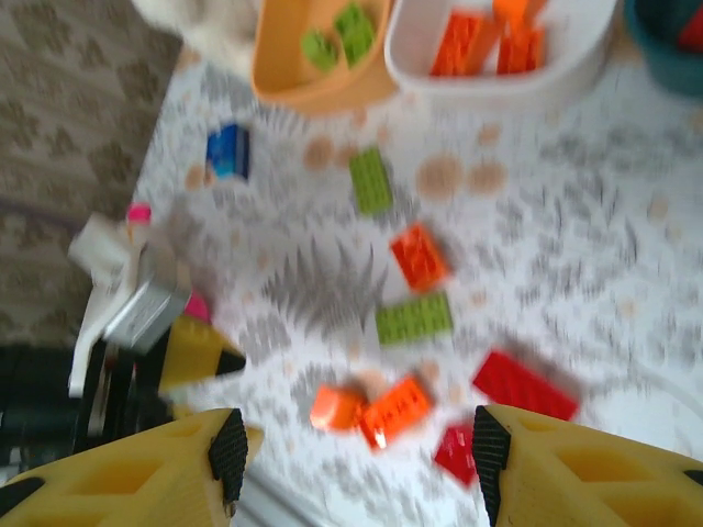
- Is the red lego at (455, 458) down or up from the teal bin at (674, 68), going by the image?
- down
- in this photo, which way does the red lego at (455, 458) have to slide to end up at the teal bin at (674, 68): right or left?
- right
